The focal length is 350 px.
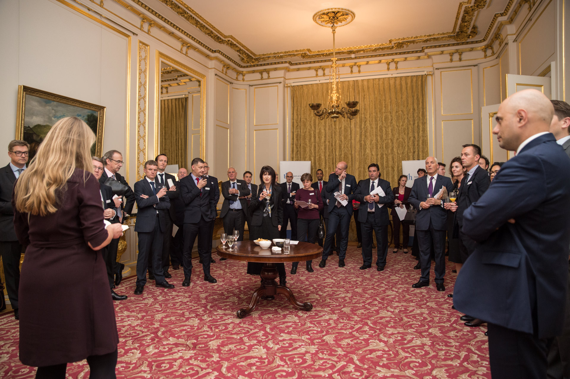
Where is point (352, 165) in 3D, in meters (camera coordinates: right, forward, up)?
(1.70, 8.80, 0.61)

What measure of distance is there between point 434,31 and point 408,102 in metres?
1.67

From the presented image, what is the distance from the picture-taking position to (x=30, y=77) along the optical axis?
4305 mm

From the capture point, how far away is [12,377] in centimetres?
236

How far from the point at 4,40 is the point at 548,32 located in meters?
6.85

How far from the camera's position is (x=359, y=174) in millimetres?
8734

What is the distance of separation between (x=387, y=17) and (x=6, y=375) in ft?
23.8

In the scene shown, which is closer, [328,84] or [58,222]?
[58,222]

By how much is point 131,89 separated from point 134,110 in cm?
35

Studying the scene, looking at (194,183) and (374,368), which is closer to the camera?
(374,368)

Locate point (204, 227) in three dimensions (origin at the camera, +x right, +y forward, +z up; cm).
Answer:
(-114, 494, -53)

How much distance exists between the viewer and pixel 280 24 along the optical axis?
22.7ft

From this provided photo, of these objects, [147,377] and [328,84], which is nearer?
[147,377]

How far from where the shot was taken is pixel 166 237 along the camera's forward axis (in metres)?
5.25

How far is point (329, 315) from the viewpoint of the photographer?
11.9 ft

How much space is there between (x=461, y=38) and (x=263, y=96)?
471 centimetres

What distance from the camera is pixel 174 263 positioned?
19.3 ft

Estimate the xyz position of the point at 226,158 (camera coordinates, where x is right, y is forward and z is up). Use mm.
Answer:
(-1437, 8602, 757)

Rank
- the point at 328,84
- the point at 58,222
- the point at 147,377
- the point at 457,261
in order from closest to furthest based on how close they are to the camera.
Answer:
the point at 58,222 < the point at 147,377 < the point at 457,261 < the point at 328,84

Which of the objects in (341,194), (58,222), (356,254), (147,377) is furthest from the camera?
(356,254)

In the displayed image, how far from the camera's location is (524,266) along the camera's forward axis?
1.29 m

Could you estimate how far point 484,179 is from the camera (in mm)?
3566

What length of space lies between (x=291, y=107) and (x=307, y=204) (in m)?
4.32
